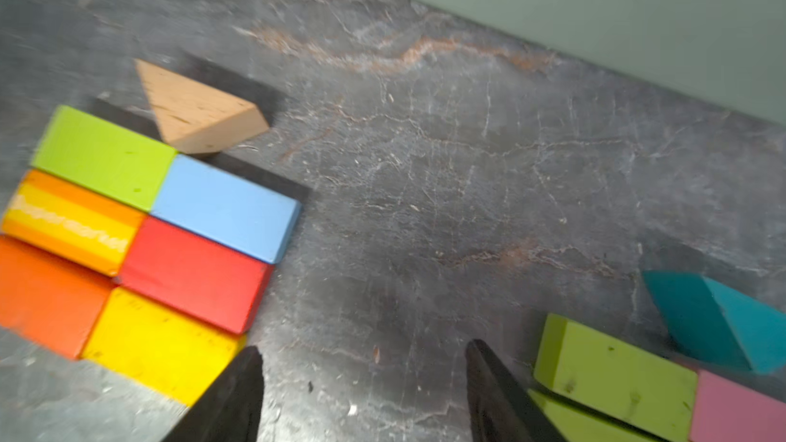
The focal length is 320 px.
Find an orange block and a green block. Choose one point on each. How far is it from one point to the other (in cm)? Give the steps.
Orange block: pixel (23, 288), depth ≈ 13.8 cm
Green block: pixel (90, 152), depth ≈ 14.8 cm
Gap across the image ≈ 5.9 cm
Depth gap = 14.8 − 13.8 = 1.0 cm
Total distance = √(gap across the image² + depth gap²) = √(5.9² + 1.0²) = 6.0 cm
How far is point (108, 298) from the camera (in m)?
0.138
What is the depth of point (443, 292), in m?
0.157
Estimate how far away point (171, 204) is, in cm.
14.6
